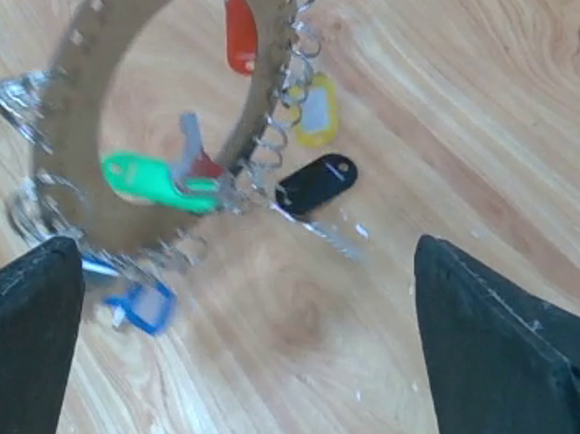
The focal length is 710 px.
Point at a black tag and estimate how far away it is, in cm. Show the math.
Position in the image: (326, 176)
Opposite edges: (279, 206), (350, 161)
Size in the image = √((350 − 279)² + (206 − 161)²) = 84 px
Actual size ≈ 4.3 cm
Depth = focal length × actual size ÷ size in the image = 710 × 4.3 ÷ 84 = 36.3 cm
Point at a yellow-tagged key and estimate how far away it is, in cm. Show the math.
Position in the image: (316, 127)
Opposite edges: (310, 146), (331, 81)
Size in the image = √((331 − 310)² + (146 − 81)²) = 68 px
Actual size ≈ 3.9 cm
Depth = focal length × actual size ÷ size in the image = 710 × 3.9 ÷ 68 = 40.7 cm
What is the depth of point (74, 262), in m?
0.143
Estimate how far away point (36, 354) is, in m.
0.119
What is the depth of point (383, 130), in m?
0.370
